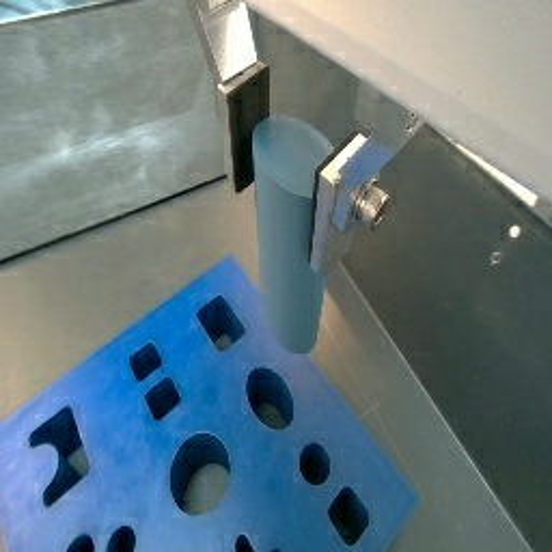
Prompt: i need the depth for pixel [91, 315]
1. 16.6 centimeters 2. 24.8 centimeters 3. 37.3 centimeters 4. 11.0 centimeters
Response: 3

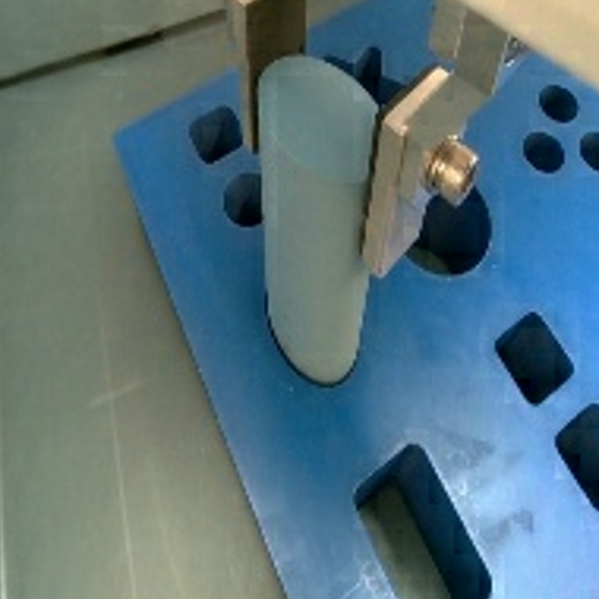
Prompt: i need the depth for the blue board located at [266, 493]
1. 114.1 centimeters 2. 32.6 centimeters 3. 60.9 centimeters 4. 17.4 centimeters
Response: 4

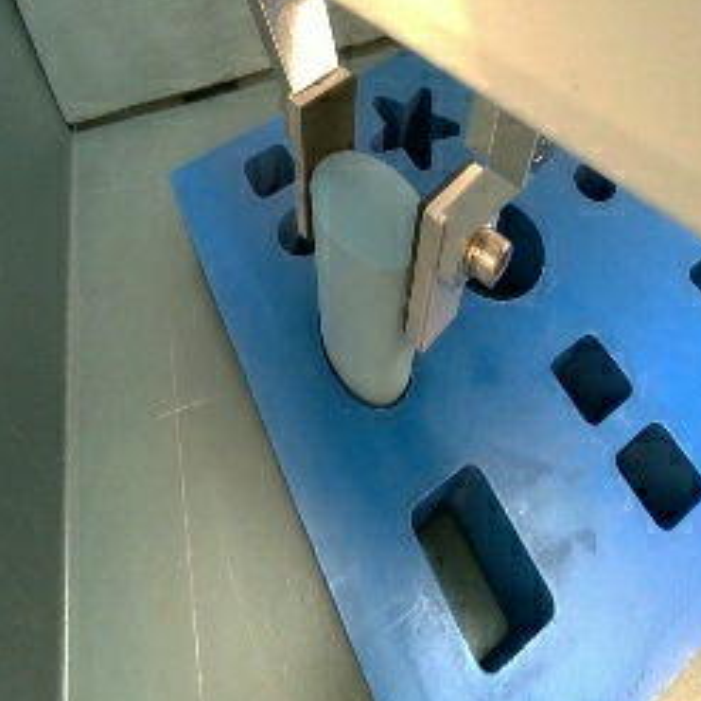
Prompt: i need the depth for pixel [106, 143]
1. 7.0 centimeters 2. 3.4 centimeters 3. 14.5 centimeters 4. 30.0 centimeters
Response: 4

